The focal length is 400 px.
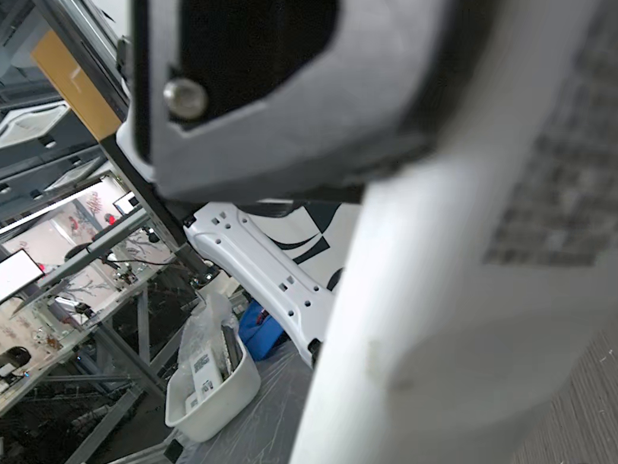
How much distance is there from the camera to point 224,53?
0.081 meters

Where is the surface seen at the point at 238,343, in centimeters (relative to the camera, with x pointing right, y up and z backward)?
(-12.6, -20.0, -77.8)

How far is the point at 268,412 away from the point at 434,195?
67.0cm

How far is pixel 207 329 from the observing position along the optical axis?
85.5cm

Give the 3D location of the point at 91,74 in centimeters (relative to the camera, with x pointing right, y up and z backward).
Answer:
(-31.3, 21.7, -66.9)

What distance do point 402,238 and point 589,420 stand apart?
0.381 meters

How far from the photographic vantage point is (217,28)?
0.259ft

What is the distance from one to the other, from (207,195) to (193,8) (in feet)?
0.101

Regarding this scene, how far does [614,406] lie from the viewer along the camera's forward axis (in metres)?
0.298

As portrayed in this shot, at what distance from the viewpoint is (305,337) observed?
0.388 metres

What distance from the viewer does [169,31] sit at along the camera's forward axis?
7.9 cm

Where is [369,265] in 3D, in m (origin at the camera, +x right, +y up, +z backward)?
(0.008, -0.004, -0.048)

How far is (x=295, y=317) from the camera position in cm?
40.1

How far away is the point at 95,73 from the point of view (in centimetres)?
66.8

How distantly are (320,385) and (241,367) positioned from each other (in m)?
0.687

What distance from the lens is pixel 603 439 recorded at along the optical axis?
0.930 feet
